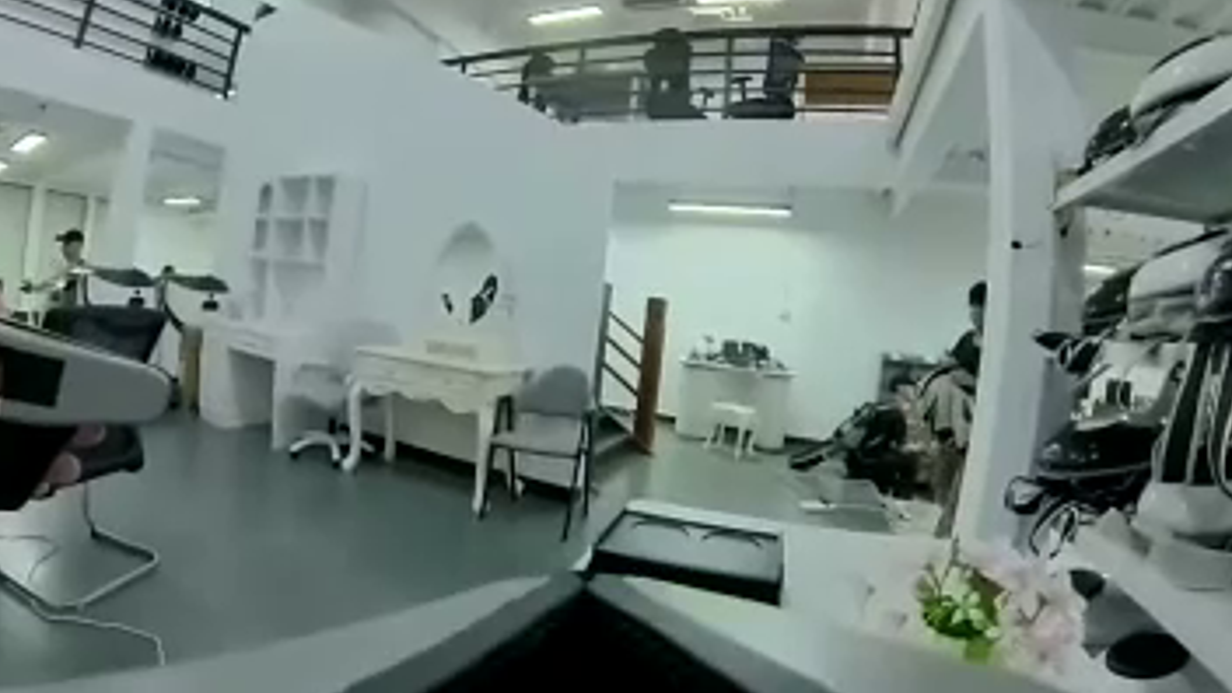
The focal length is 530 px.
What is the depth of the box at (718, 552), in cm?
71.1
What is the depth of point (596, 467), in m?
3.773
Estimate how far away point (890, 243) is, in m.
4.659
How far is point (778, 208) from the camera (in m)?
4.965
